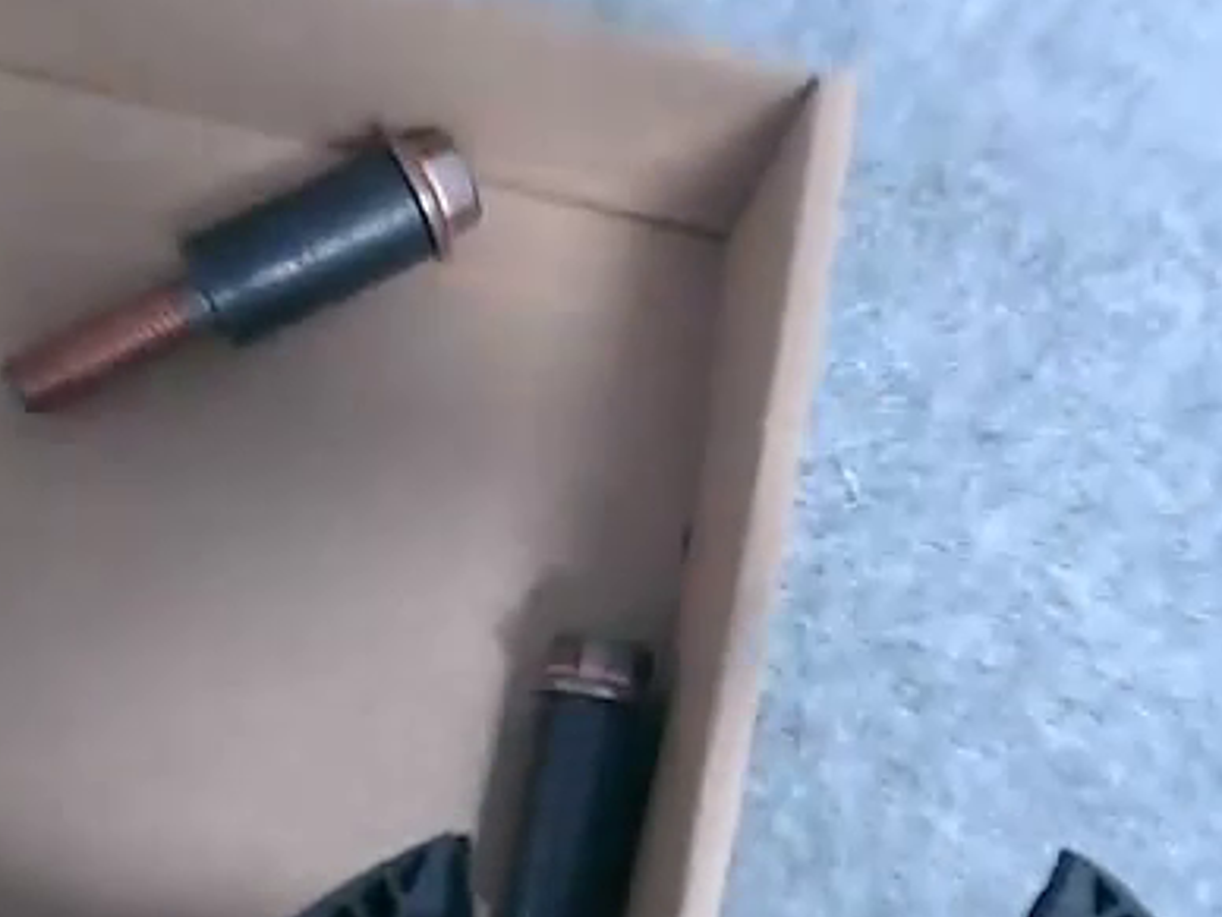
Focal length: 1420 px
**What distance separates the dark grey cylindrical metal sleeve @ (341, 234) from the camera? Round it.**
8 inches

